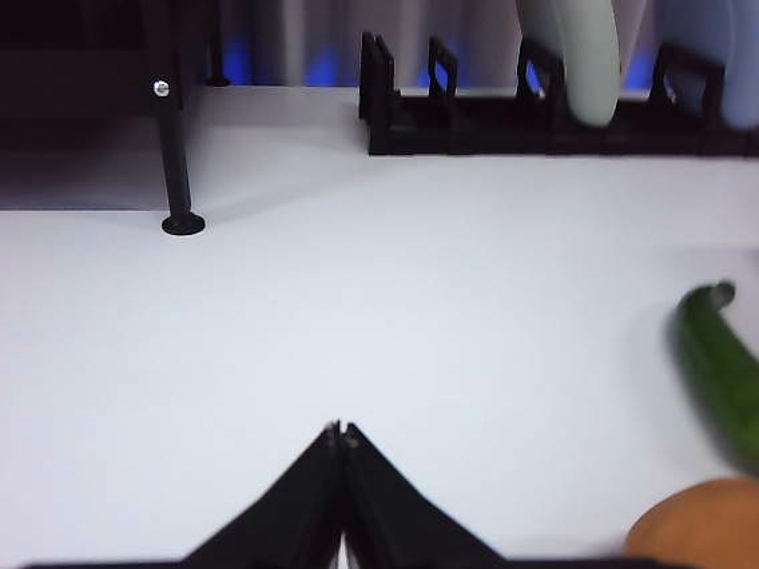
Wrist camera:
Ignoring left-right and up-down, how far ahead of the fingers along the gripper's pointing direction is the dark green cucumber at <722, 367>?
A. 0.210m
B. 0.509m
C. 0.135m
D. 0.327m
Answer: C
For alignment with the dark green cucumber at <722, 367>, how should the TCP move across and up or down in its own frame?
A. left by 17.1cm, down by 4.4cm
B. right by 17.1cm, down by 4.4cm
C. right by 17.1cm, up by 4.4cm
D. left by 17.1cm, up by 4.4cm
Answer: B
